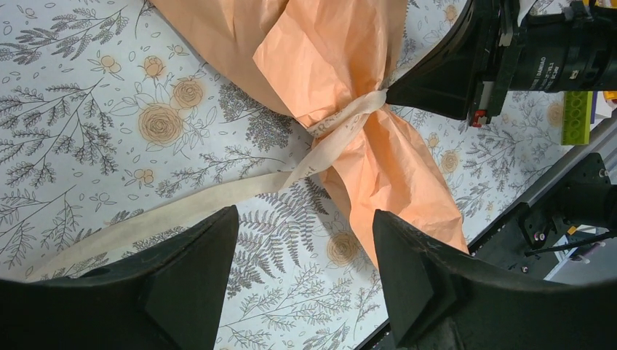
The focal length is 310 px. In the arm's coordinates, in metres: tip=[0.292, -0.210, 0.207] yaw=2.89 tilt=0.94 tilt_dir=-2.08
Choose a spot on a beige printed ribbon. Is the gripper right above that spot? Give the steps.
Beige printed ribbon: pixel (196, 207)
Spot straight below the gripper: (247, 199)
Gap right in the image ≈ -0.052 m
Gap up in the image ≈ -0.008 m
Image right, in the arm's axes = (cos(yaw), sin(yaw)) = (cos(2.89), sin(2.89)) = (-0.969, 0.249)
Image up, in the arm's axes = (-sin(yaw), cos(yaw)) = (-0.249, -0.969)
Move = gap right × image right + gap up × image up = -0.052 × (-0.969, 0.249) + (-0.008) × (-0.249, -0.969) = (0.052, -0.005) m
New position = tip + move = (0.292, -0.210) + (0.052, -0.005) = (0.344, -0.215) m
Distance to move = √(0.052² + (-0.005)²) = 0.052 m
Lined up (within 0.02 m)? 0.052 ≥ 0.02, so no
